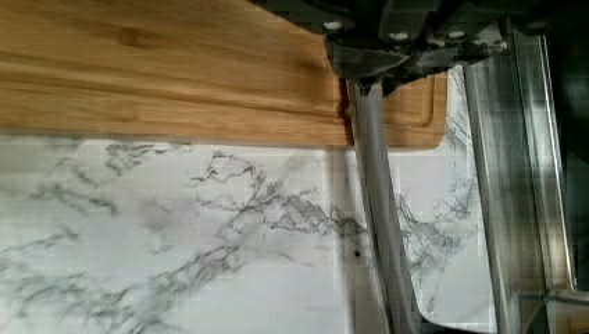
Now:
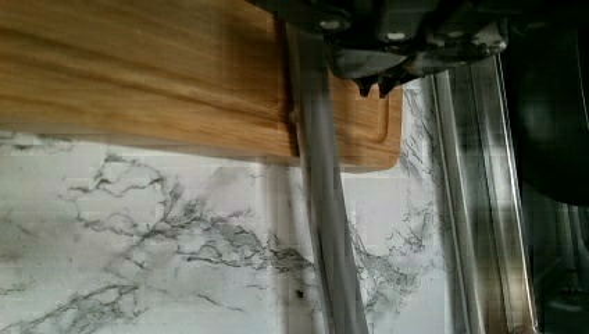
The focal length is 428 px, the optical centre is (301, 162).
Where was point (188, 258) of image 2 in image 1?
[271, 226]
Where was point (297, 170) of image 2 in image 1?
[353, 153]
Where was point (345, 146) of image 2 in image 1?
[393, 133]
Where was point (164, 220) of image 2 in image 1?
[254, 198]
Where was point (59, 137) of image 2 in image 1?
[182, 142]
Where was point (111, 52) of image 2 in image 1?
[215, 80]
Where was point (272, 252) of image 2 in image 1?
[334, 221]
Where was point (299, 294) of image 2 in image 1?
[356, 254]
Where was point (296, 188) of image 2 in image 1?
[352, 169]
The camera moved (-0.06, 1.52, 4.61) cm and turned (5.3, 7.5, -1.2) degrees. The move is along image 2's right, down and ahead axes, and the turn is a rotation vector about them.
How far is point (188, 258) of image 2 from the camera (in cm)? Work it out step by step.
In image 1: (271, 226)
Lens distortion: small
Without the rotation = (271, 226) rotated by (-5.3, -7.5, 1.2) degrees = (211, 268)
Parallax in x = 211 - 188 = 23 px
Pixels from centre = 211 - 301 = -90 px
Depth = (focal length * move right - pixels from centre * move ahead) / parallax = (428 * (-0.06) - (-90) * 4.61) / 23 = (-25.68 - (-414.9)) / 23 = 389.22 / 23 = 16.9 cm
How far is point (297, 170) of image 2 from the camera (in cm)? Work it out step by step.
In image 1: (353, 153)
Lens distortion: small
Without the rotation = (353, 153) rotated by (-5.3, -7.5, 1.2) degrees = (297, 193)
Parallax in y = 193 - 170 = 23 px
Pixels from centre = 193 - 162 = 31 px
Depth = (focal length * move down - pixels from centre * move ahead) / parallax = (428 * 1.52 - 31 * 4.61) / 23 = (650.56 - 142.91) / 23 = 507.65 / 23 = 22.1 cm
